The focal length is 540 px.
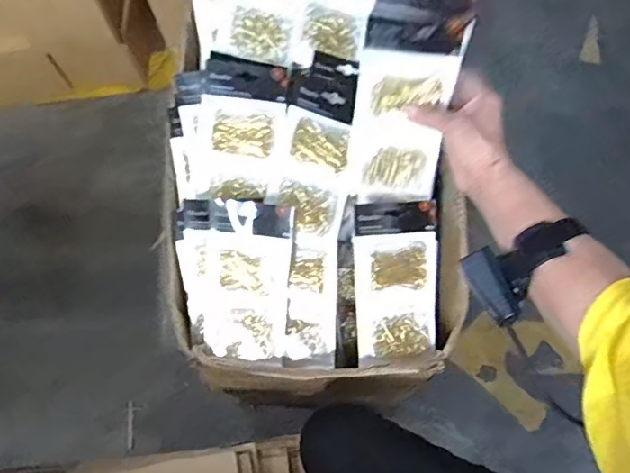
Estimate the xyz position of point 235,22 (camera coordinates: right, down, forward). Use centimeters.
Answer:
(-9.9, -25.5, 70.0)

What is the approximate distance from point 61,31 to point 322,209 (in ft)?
3.053

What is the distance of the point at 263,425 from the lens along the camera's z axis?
1.051 m

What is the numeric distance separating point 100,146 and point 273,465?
107.2 centimetres

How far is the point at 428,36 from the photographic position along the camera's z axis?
551 mm

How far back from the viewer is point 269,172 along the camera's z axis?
66.0 centimetres

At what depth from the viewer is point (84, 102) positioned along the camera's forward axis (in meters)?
1.392

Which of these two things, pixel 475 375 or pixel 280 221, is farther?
pixel 475 375

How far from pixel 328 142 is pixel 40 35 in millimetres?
913

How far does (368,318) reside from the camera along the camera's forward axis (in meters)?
0.642

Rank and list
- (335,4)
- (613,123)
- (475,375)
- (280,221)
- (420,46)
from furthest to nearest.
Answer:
(613,123) > (475,375) > (335,4) > (280,221) > (420,46)

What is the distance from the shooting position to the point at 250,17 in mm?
703

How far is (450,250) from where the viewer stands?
2.320 feet

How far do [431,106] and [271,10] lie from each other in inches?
10.19

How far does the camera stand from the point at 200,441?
101.8cm

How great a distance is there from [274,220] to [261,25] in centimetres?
25.6

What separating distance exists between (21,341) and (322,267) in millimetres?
964

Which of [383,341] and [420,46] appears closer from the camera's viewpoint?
[420,46]

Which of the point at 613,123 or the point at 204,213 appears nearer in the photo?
the point at 204,213

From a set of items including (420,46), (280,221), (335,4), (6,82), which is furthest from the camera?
(6,82)

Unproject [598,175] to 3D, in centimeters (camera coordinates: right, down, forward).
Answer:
(77.8, -15.6, 154.4)

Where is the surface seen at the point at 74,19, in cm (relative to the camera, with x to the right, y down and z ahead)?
(-52.1, -45.7, 122.5)

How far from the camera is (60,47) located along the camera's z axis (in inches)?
51.10
